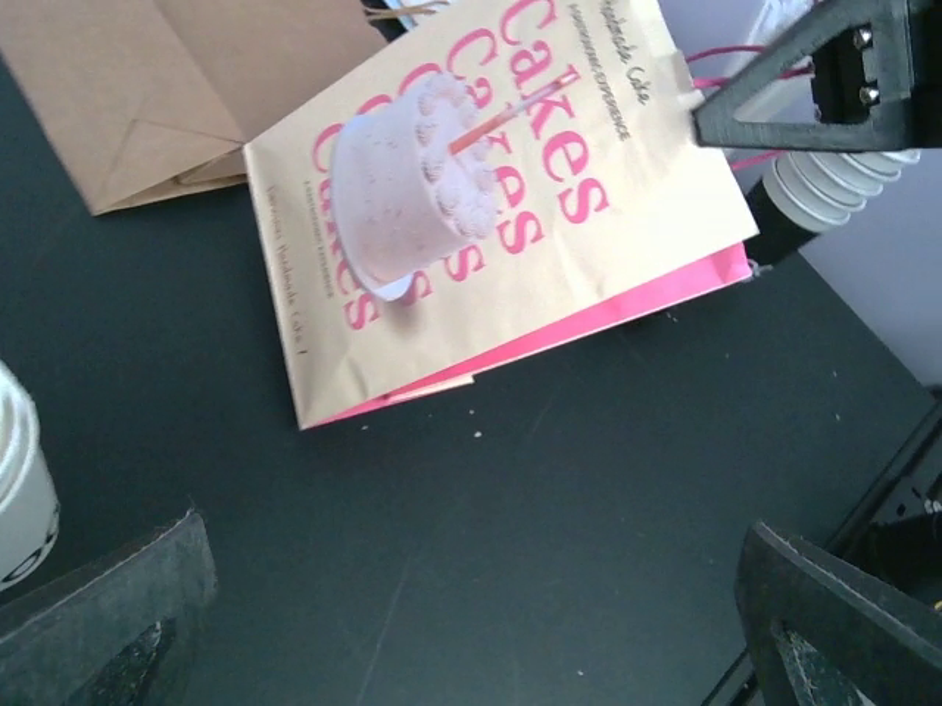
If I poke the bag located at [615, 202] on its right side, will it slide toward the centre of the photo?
Yes.
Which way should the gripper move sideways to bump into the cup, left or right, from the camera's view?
Left.
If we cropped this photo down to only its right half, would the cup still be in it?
No.
